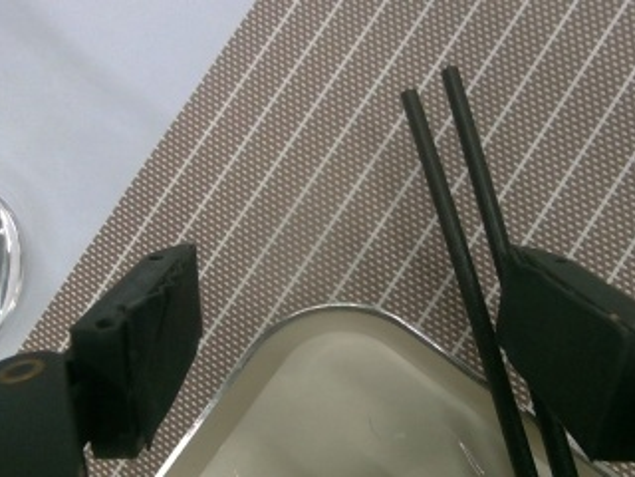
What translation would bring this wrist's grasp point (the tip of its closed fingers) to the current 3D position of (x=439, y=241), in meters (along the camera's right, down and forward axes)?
(0.030, -0.006, 0.018)

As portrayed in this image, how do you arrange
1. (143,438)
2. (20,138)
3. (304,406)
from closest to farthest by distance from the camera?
1. (143,438)
2. (304,406)
3. (20,138)

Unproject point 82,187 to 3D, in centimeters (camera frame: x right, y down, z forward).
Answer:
(-8.0, -1.7, 14.4)

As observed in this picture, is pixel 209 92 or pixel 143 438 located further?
pixel 209 92

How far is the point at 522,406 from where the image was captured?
11.1cm

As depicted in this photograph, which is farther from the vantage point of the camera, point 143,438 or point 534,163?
point 534,163

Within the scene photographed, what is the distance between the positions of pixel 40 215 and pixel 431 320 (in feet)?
0.437

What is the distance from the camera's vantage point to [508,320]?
0.090 meters

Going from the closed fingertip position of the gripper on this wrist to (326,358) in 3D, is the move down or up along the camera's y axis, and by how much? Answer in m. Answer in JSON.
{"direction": "down", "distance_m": 0.029}

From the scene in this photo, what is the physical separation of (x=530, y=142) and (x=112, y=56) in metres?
0.142

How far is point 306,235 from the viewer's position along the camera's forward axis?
0.135 m

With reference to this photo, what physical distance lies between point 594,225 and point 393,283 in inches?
2.39

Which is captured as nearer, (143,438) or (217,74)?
(143,438)

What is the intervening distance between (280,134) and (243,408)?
86 mm

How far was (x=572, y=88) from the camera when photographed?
0.132m

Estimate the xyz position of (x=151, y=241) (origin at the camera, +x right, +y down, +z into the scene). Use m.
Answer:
(-0.054, 0.001, 0.140)

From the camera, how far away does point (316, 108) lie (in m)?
0.139

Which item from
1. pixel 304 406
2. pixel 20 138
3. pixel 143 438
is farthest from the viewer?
pixel 20 138

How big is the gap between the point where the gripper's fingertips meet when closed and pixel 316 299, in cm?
2.4

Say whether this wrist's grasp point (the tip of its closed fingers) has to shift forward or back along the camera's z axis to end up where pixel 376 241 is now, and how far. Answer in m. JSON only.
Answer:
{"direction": "forward", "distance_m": 0.020}

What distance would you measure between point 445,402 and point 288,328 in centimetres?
5.0

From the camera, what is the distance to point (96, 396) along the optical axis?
6.4cm

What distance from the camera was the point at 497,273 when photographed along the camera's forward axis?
0.127 m

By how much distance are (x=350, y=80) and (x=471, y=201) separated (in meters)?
0.054

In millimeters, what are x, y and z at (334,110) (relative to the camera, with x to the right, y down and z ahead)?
(5, -41, 138)

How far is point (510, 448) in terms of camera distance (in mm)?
96

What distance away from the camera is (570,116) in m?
0.131
